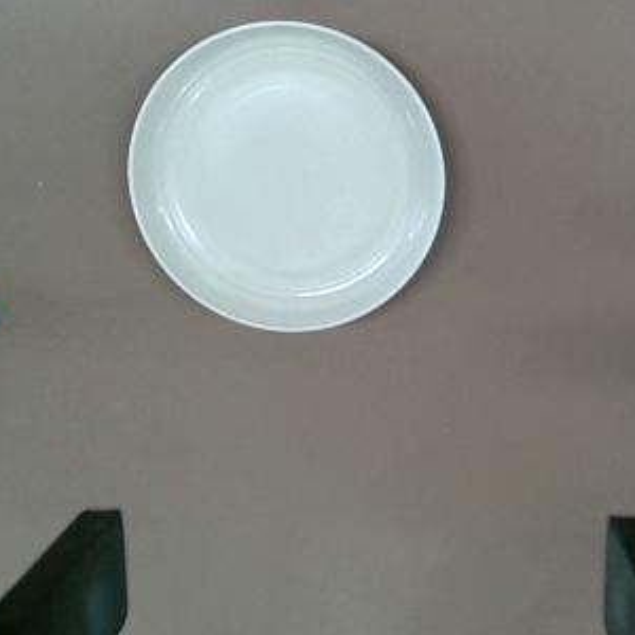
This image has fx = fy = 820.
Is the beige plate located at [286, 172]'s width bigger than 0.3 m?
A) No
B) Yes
A)
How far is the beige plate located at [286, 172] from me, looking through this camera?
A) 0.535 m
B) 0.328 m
A)
